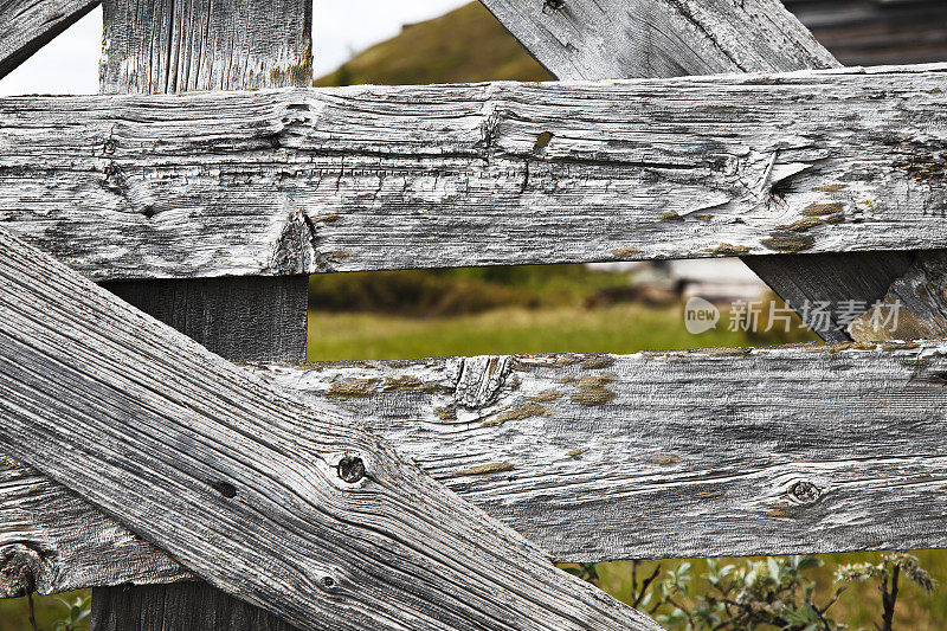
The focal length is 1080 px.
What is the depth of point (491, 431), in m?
0.720
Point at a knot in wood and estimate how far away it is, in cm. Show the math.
Position in the image: (481, 380)
Opposite edges: (458, 404), (506, 355)
Size in the image = sqrt((506 - 458)^2 + (404 - 355)^2) = 69 px
True size: about 4.5 cm
Depth = focal length * true size / size in the image = 1080 * 4.5 / 69 = 70.4 cm
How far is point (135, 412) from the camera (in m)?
0.675
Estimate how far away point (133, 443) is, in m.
0.676
